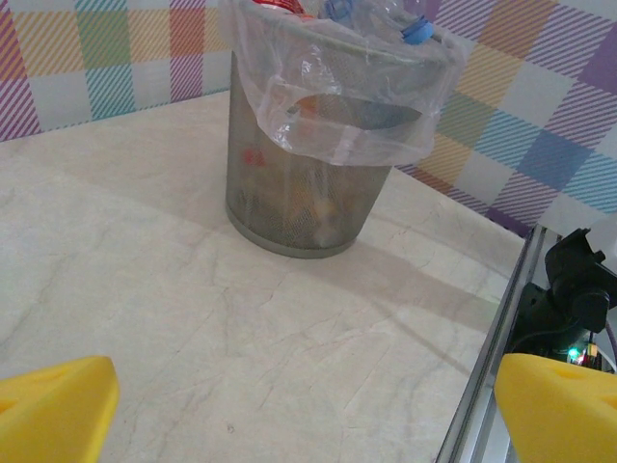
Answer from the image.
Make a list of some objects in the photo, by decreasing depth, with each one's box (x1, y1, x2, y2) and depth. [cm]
- mesh trash can: [224, 0, 452, 259]; 45.4 cm
- clear plastic bag: [219, 0, 465, 166]; 33.8 cm

